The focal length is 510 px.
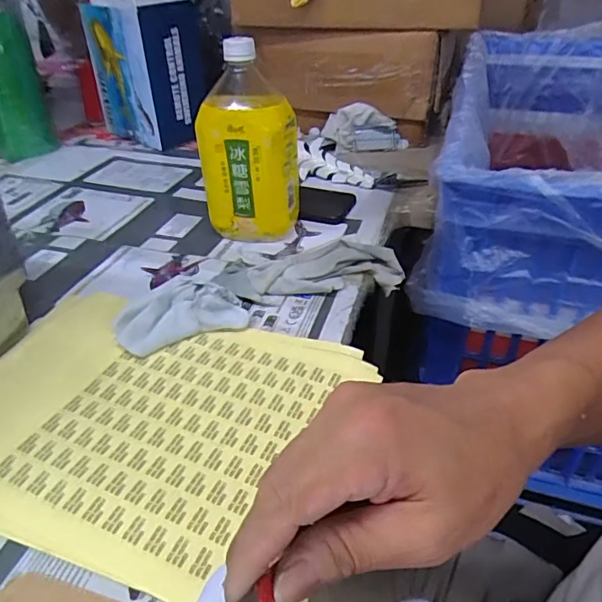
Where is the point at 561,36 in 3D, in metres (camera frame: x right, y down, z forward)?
(0.545, -0.552, 1.058)

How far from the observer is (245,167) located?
0.517m

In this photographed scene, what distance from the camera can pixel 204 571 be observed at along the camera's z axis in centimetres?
27.0

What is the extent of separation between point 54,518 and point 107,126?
2.522 feet

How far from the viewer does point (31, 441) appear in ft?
1.121

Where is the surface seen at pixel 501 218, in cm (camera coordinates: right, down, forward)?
(19.3, -7.9, 48.9)

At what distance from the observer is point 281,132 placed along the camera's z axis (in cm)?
51.8

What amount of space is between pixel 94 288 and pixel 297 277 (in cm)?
20.2

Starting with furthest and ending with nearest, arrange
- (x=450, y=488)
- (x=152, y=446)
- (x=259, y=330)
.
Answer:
(x=259, y=330), (x=152, y=446), (x=450, y=488)

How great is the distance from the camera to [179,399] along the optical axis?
374mm

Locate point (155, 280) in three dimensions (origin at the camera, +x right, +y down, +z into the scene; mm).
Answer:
(-149, -21, 520)

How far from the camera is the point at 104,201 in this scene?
0.662m

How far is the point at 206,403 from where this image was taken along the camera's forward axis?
0.370 m

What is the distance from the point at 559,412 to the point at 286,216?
38.8cm

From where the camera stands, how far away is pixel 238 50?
19.14 inches

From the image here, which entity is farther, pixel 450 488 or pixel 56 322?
pixel 56 322

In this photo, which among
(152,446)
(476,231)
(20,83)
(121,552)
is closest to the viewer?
(121,552)

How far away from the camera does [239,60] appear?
0.492m

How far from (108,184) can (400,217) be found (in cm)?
40.4

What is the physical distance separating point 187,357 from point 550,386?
268 mm

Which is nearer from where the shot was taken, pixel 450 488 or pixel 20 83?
pixel 450 488

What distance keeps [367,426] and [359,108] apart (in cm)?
71.2
